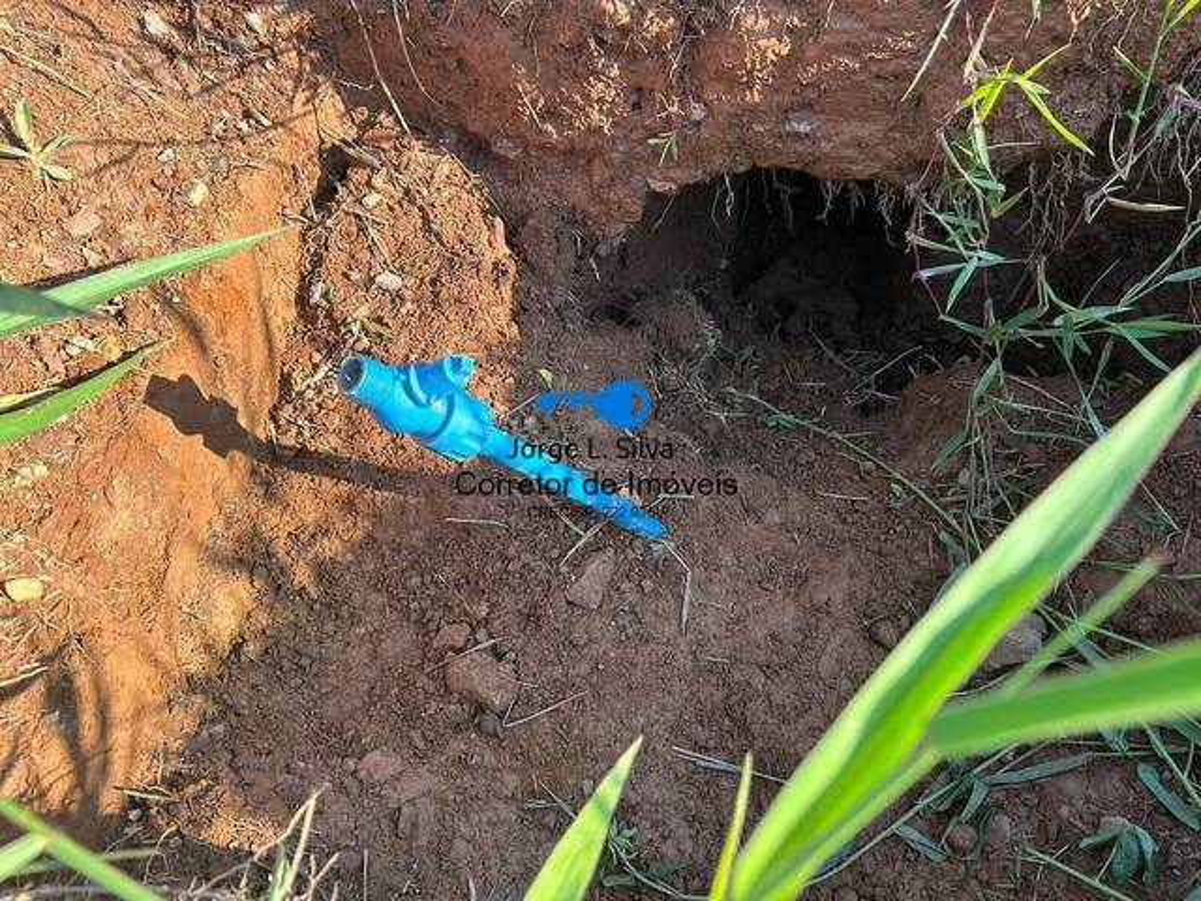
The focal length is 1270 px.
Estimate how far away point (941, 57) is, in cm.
95.3
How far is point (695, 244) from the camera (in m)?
1.28
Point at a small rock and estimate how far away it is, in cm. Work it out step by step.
Location: (483, 682)
Endpoints: (447, 665), (516, 697)
Span in pixels = sqrt((516 - 447)**2 + (697 - 665)**2) = 76 px
Physical span ~ 5.4 cm
Distance from the camera = focal length * physical span / span in pixels = 1270 * 5.4 / 76 = 90.2 cm
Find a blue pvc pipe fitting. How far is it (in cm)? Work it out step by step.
Location: (470, 430)
Endpoints: (346, 363), (665, 532)
Span in pixels = sqrt((665 - 346)**2 + (532 - 363)**2) = 361 px
Physical span ~ 24.4 cm
Distance from the camera = focal length * physical span / span in pixels = 1270 * 24.4 / 361 = 85.8 cm
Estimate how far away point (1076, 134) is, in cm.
98.5
